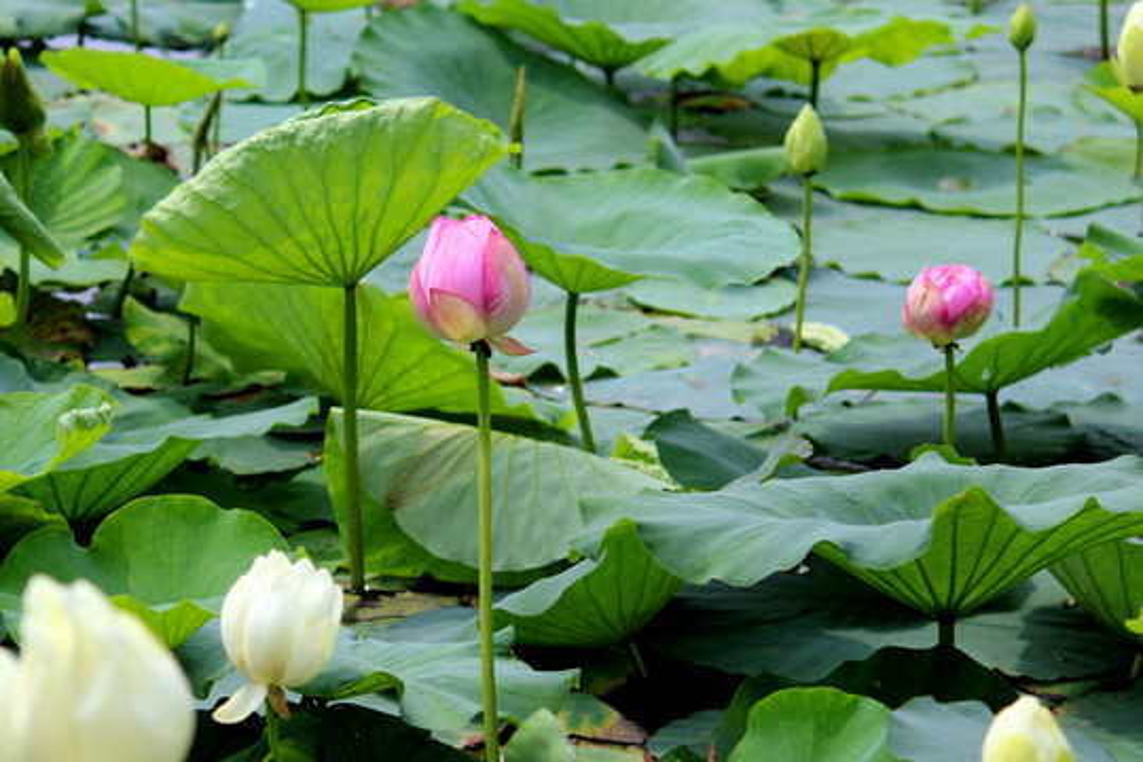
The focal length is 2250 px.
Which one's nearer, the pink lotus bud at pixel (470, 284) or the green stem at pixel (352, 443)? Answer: It looks like the pink lotus bud is nearer.
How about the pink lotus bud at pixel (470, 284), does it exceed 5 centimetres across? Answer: Yes
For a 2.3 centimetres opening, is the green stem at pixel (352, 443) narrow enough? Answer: Yes
